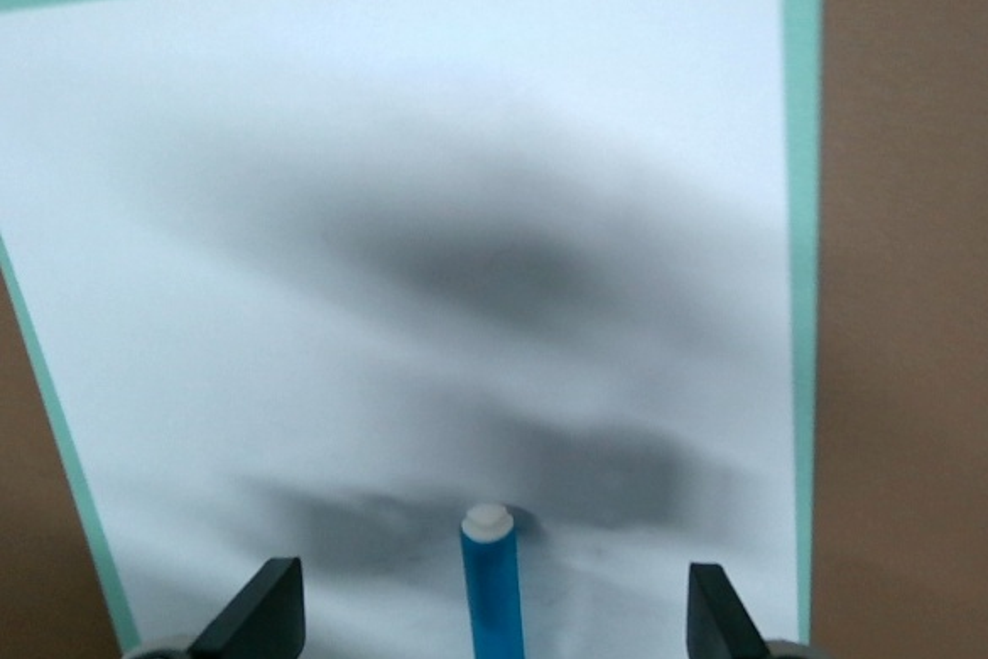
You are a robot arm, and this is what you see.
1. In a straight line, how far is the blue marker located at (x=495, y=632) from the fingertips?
Roughly 3.9 centimetres.
